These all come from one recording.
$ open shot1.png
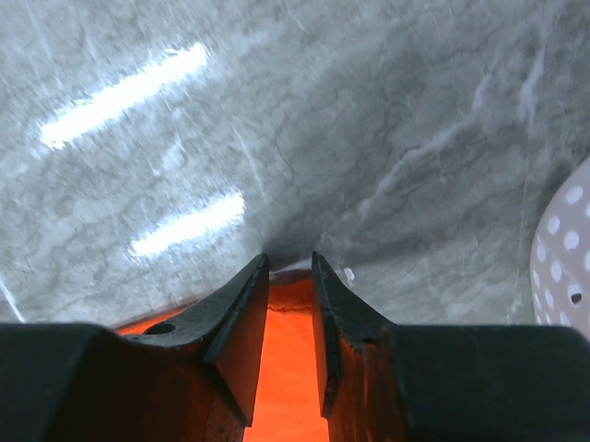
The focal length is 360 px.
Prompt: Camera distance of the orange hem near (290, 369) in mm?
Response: 181 millimeters

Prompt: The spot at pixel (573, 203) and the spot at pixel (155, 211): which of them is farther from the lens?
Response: The spot at pixel (155, 211)

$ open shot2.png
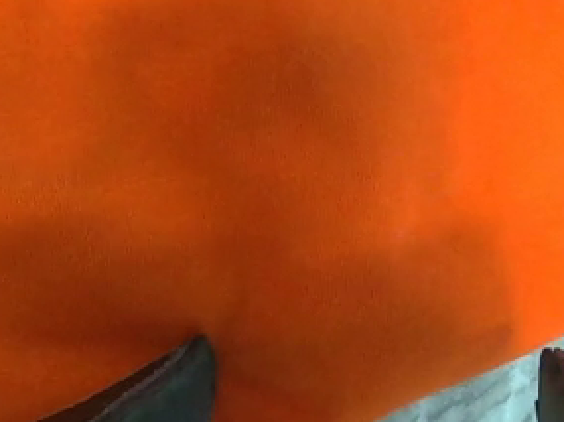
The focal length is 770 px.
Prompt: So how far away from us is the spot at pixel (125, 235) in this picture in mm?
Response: 139 millimeters

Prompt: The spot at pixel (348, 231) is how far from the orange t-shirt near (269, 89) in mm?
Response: 30 millimeters

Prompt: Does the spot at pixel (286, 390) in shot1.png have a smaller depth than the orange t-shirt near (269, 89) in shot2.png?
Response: Nope

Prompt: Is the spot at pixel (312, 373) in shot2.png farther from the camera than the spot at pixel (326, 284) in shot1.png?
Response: Yep

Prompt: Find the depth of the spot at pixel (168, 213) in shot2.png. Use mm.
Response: 141 millimeters

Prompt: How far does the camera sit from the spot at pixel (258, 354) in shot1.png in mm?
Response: 125 millimeters

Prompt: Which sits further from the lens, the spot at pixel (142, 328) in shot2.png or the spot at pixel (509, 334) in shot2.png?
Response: The spot at pixel (509, 334) in shot2.png

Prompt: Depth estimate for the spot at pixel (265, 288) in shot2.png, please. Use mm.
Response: 147 millimeters

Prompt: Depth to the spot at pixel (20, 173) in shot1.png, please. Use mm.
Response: 134 millimeters

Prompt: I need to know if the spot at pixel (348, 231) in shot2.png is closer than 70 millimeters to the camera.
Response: Nope

